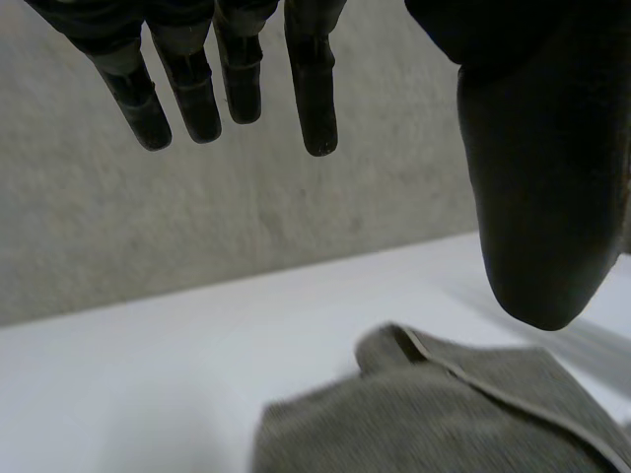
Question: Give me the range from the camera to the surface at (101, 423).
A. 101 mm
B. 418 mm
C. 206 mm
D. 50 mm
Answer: B

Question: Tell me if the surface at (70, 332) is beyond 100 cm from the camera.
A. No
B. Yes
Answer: A

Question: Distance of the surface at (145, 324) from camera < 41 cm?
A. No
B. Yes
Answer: A

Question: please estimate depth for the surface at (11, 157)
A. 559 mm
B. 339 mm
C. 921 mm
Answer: A

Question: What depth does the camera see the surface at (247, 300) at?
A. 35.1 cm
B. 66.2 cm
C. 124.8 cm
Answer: B

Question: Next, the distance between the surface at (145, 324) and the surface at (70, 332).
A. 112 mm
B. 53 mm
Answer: A

